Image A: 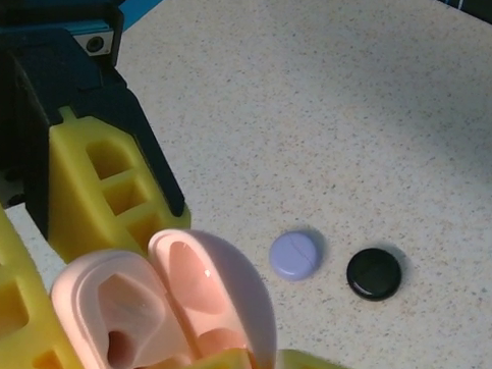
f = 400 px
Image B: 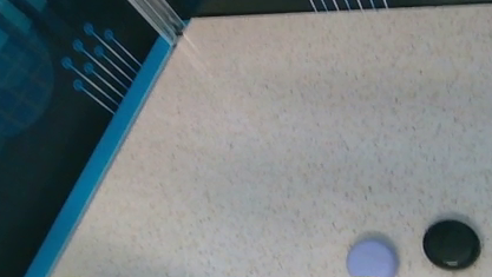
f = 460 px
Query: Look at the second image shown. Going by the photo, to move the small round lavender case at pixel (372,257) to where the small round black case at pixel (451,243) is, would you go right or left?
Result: Right
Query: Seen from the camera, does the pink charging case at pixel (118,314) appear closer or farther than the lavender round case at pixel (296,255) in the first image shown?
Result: Closer
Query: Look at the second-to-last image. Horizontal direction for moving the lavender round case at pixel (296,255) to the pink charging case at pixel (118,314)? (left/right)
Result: Left
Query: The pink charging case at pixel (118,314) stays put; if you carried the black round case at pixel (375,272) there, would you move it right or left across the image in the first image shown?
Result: Left
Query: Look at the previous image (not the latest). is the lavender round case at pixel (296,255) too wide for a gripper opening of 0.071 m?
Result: No
